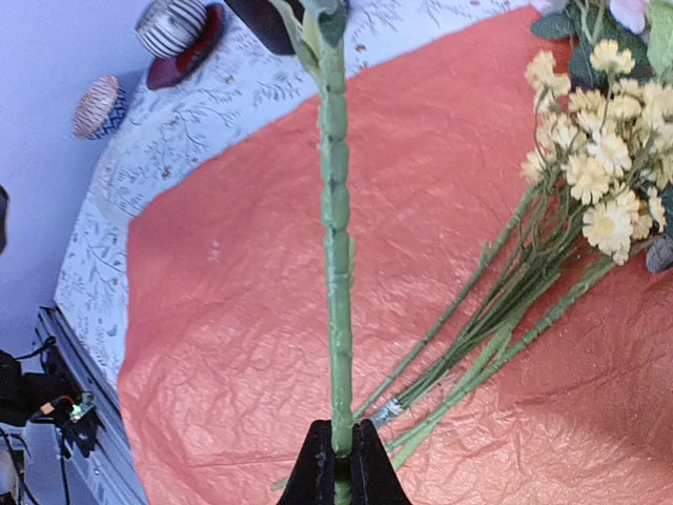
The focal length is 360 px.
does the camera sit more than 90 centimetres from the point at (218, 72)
no
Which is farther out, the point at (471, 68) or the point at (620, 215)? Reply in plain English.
the point at (471, 68)
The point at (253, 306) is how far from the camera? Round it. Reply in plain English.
Roughly 26 centimetres from the viewpoint.
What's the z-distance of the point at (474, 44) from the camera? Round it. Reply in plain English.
That's 23 centimetres.
